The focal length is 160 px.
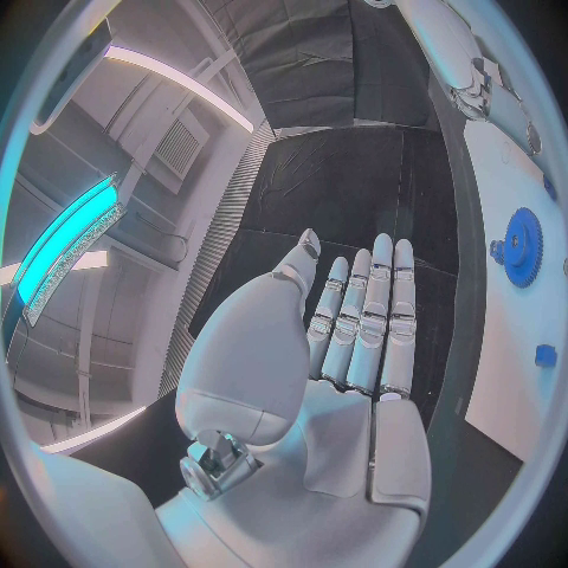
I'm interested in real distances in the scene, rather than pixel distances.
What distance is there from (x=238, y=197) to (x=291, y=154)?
0.644m

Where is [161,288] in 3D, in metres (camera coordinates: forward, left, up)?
(1.649, 1.579, -0.017)

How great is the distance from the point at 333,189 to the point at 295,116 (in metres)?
0.722

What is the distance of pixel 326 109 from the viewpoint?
0.919m

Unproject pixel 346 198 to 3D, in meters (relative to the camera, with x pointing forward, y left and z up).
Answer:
(0.815, -0.332, 0.399)

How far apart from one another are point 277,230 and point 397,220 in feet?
2.296

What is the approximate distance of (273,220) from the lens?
1043mm

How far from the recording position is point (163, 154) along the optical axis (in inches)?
55.46

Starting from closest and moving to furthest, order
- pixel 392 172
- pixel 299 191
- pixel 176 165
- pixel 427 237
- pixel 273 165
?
pixel 427 237, pixel 392 172, pixel 299 191, pixel 273 165, pixel 176 165

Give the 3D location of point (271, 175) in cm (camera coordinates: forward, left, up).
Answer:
(116.7, 12.6, 71.4)

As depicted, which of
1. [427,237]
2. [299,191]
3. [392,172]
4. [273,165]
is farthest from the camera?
[273,165]

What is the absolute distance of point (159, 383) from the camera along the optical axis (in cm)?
140.2

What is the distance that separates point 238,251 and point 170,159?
163.7 centimetres

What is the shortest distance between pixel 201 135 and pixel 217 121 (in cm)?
34.2

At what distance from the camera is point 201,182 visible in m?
1.806

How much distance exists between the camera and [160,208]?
1637 millimetres

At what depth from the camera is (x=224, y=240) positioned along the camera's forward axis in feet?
4.548

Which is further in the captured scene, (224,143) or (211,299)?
(224,143)

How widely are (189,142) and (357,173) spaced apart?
7.095ft

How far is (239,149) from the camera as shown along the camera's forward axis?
1.801m

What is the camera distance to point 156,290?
1621 mm

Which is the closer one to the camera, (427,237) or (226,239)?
(427,237)

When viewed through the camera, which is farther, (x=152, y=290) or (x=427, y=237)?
(x=152, y=290)
